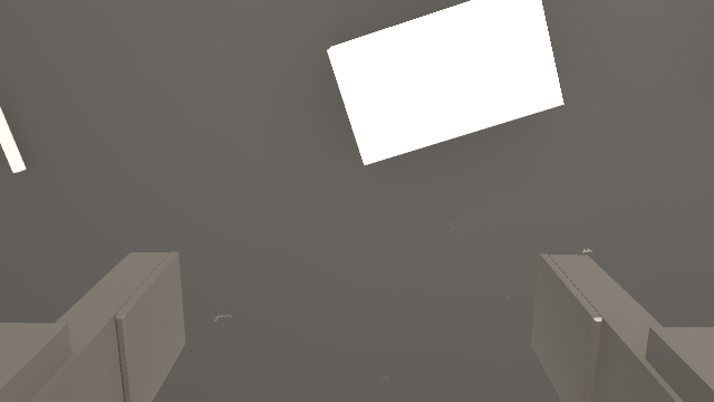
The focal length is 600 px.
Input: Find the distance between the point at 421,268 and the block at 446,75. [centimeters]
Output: ~8.3 centimetres.
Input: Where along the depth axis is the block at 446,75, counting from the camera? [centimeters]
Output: ~19.5 centimetres.
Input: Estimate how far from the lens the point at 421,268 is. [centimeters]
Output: ~24.2 centimetres.
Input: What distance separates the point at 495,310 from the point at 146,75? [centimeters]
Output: ~16.5 centimetres.
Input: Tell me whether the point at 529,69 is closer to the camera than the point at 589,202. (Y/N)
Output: Y.
